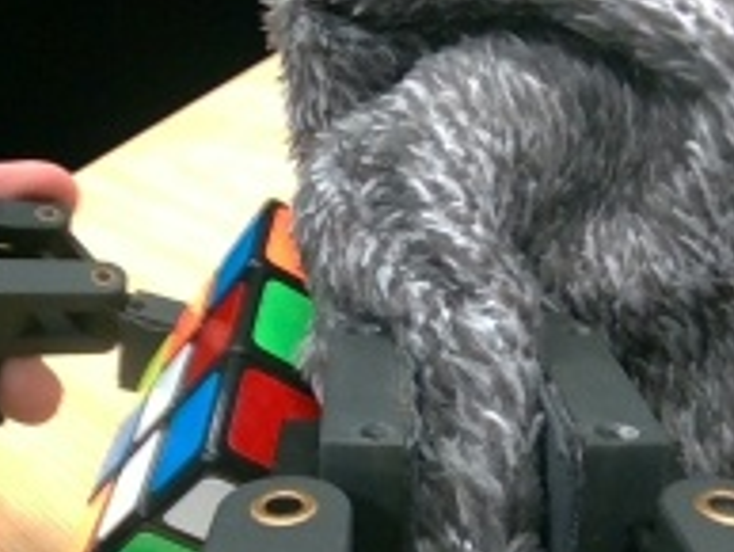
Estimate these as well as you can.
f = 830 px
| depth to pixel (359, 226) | 10 centimeters |
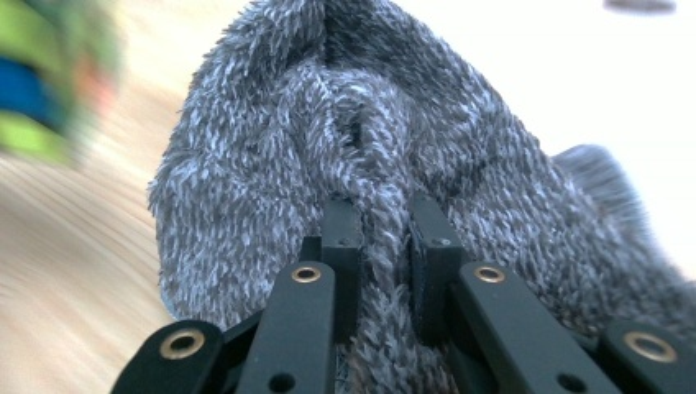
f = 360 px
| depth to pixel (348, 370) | 8 centimeters |
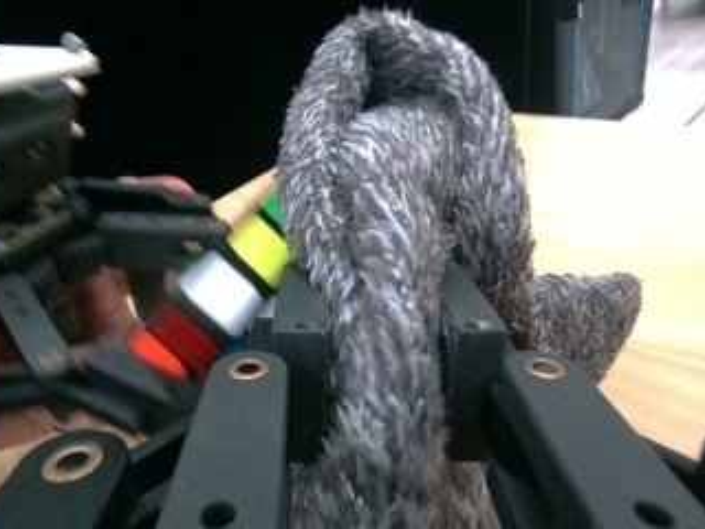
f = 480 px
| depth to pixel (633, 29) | 164 centimeters |
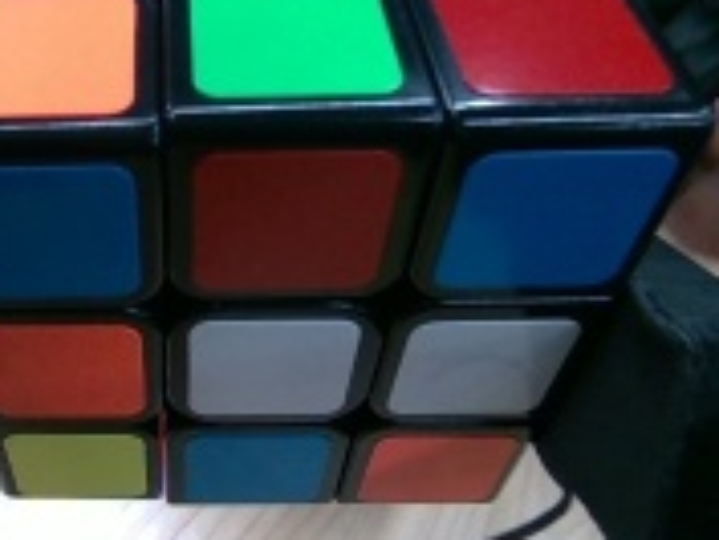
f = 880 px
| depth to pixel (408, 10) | 8 centimeters |
